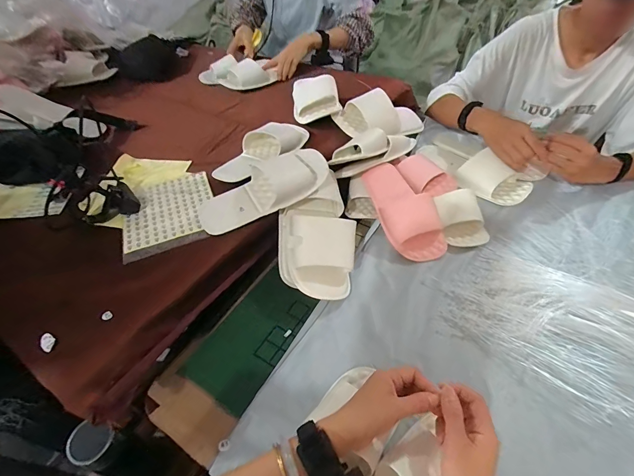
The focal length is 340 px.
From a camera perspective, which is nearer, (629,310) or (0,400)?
(629,310)

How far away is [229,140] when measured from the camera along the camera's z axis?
752 mm

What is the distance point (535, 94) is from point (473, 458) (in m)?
0.937

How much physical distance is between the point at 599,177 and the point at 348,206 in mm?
516

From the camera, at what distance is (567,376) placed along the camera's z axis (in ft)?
1.474

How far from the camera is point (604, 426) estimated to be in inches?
16.17

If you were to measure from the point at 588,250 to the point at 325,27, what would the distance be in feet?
3.185

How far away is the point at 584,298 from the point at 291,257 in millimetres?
467

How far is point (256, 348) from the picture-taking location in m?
0.524

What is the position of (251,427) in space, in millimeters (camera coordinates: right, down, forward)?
(-89, 255, 450)

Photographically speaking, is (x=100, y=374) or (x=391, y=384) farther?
(x=100, y=374)

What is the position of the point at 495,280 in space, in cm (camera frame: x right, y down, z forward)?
(29.8, 7.1, 56.1)

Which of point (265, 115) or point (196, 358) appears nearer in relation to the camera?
point (196, 358)

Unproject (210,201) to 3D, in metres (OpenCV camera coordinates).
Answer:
(-0.189, -0.065, 0.593)

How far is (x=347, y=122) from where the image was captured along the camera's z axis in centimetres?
75.7

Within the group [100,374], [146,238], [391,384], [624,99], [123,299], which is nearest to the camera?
[391,384]

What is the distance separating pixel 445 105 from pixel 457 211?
41.0 centimetres

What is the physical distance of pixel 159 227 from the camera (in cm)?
56.8

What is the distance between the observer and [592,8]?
27.26 inches

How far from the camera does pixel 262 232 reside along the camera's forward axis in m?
0.568

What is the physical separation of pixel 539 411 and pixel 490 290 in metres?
0.183

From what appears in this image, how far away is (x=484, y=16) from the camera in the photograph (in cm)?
199.8

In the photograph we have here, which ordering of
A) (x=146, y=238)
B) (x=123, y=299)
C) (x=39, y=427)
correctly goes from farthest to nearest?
(x=39, y=427) > (x=146, y=238) > (x=123, y=299)
